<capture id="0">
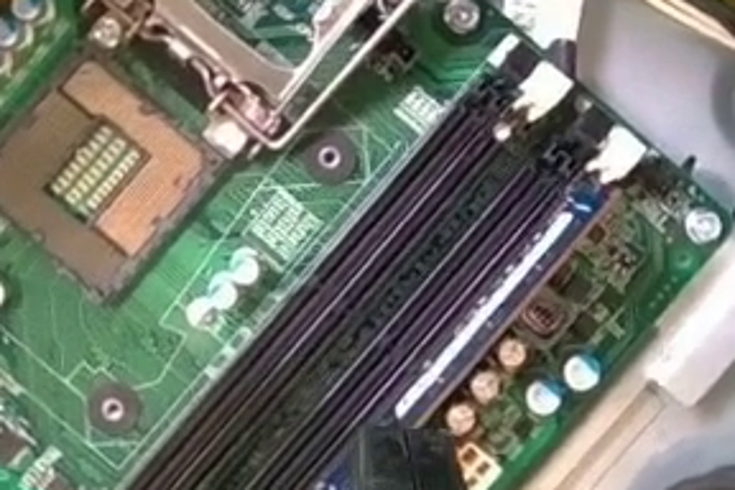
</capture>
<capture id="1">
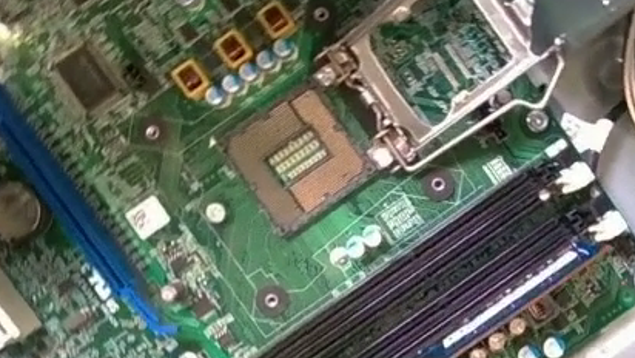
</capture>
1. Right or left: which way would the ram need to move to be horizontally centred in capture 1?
Left.
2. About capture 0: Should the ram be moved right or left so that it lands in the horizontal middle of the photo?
Left.
